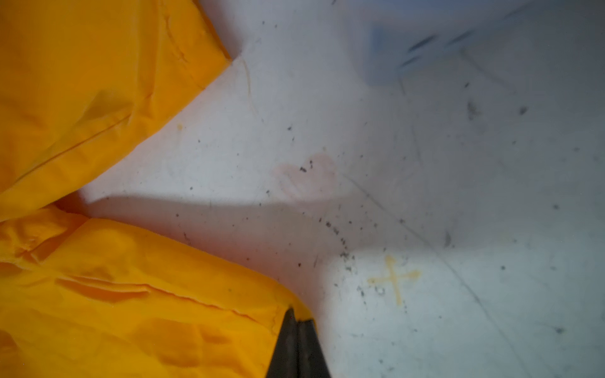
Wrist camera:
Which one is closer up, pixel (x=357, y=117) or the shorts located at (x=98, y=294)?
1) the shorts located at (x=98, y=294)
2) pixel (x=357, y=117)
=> 2)
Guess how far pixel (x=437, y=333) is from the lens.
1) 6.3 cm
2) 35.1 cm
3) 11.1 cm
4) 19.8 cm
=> 3)
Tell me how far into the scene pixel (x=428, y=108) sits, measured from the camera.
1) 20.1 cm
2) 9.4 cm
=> 2)
